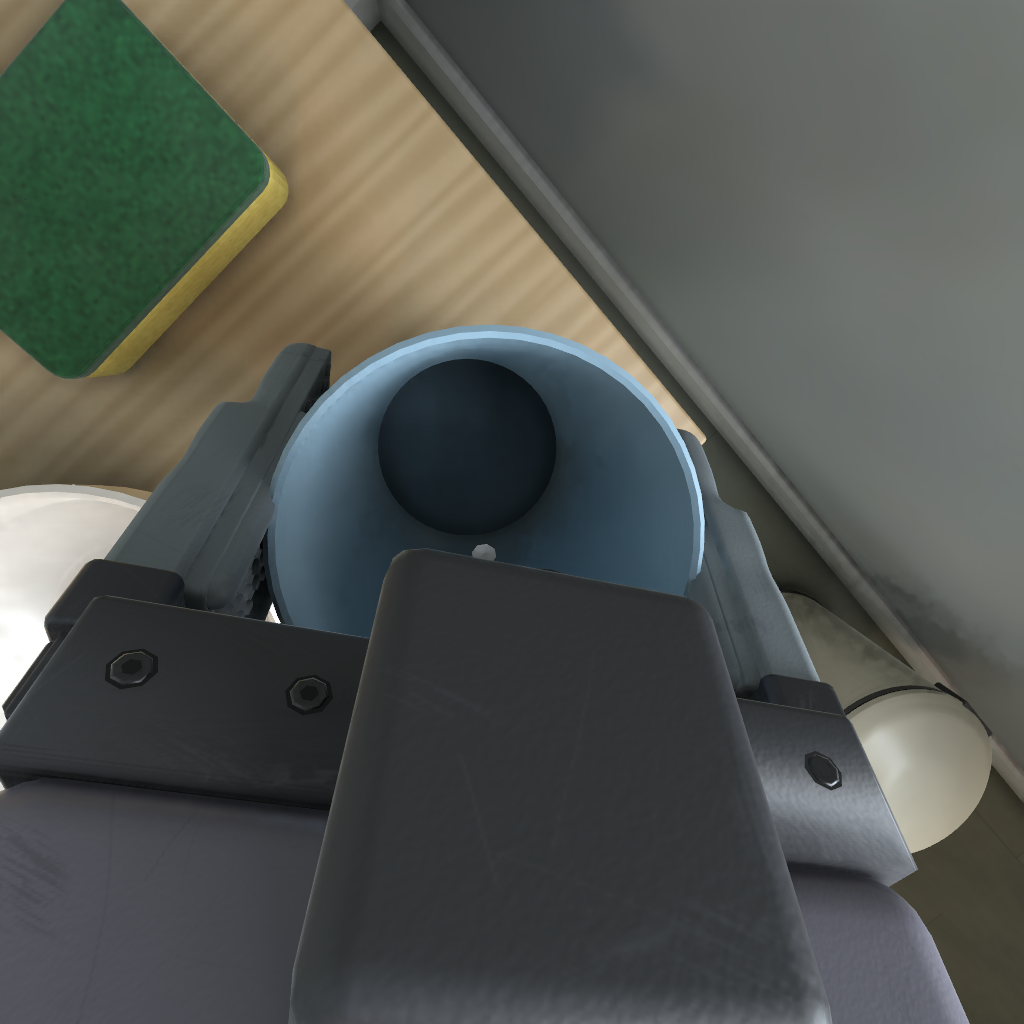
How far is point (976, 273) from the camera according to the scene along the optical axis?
0.348 meters

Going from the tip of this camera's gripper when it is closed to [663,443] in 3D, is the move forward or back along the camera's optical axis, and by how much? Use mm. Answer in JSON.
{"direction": "back", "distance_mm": 44}

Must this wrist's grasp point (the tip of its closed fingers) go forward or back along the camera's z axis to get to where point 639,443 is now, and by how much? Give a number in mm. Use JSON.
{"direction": "back", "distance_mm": 29}

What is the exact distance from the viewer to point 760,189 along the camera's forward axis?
0.453m

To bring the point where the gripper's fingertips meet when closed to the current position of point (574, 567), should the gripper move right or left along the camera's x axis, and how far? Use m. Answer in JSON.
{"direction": "right", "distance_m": 0.022}

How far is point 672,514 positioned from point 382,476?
121 millimetres

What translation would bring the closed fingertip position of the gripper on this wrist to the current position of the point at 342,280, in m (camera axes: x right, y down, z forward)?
(-0.055, -0.064, 0.067)

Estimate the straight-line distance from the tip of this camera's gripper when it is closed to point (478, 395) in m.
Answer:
0.059

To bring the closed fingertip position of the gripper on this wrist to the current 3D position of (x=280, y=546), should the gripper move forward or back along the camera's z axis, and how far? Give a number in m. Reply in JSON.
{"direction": "back", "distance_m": 0.048}

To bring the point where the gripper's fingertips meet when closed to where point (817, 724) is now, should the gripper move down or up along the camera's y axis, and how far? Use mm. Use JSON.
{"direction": "down", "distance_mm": 47}

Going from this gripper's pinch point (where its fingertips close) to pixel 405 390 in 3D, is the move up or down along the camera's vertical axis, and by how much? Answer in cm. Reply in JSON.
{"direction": "up", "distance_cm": 2.2}

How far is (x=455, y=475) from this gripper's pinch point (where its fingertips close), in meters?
0.064

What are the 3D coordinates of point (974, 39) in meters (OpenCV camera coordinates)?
(0.189, -0.193, 0.255)

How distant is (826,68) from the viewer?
12.81 inches

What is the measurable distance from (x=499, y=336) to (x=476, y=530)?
0.129m

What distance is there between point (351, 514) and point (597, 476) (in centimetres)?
6.7

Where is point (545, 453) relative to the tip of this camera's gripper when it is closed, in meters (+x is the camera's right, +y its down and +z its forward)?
(0.017, -0.001, 0.063)

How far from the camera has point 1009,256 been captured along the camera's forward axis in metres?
0.321

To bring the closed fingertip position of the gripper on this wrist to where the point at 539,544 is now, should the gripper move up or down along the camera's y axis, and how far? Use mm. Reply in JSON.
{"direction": "down", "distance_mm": 29}

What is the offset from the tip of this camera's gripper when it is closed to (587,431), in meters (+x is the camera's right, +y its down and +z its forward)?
(0.026, -0.003, 0.014)
